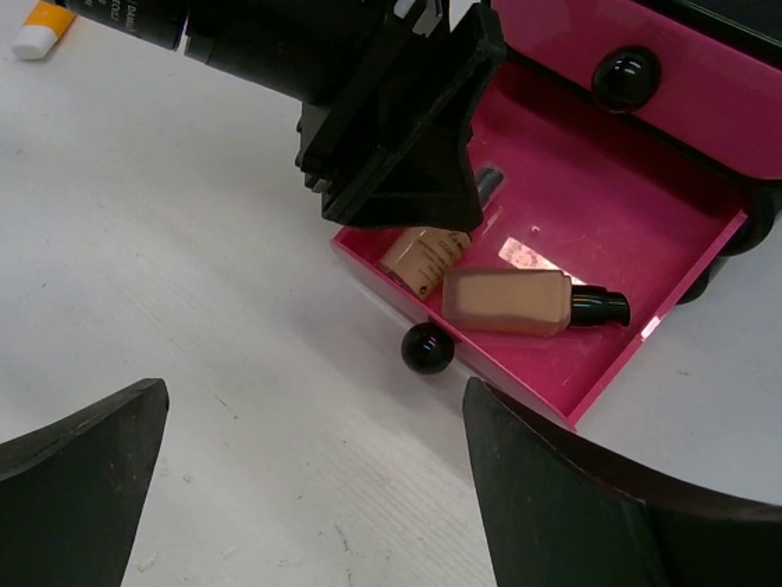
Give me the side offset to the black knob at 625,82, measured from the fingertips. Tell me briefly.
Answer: Just about 14.2 cm right.
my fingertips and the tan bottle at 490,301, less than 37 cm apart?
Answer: yes
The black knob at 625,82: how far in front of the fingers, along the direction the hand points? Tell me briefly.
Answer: About 17.3 cm.
